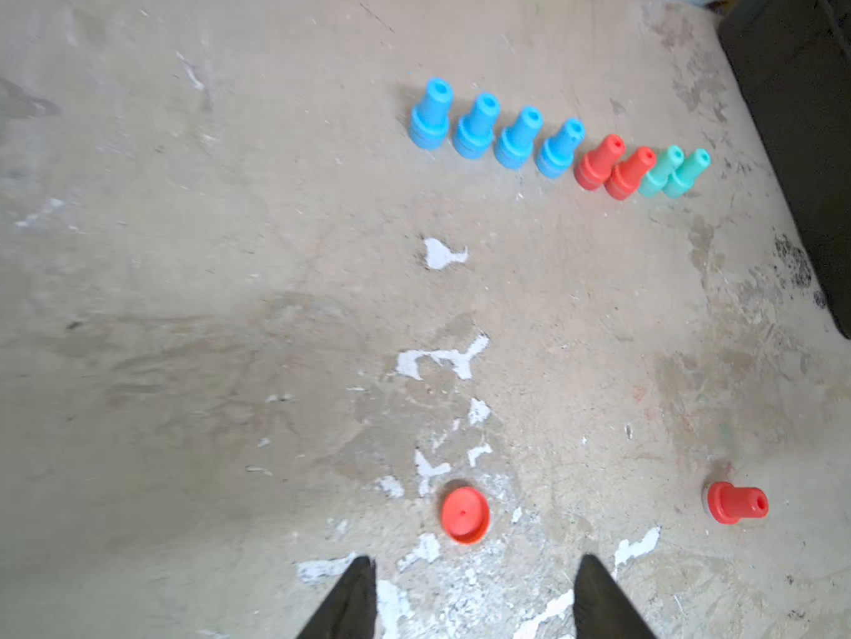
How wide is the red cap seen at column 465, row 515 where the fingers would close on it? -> 2.7 cm
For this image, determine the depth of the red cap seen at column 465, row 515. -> 22.8 cm
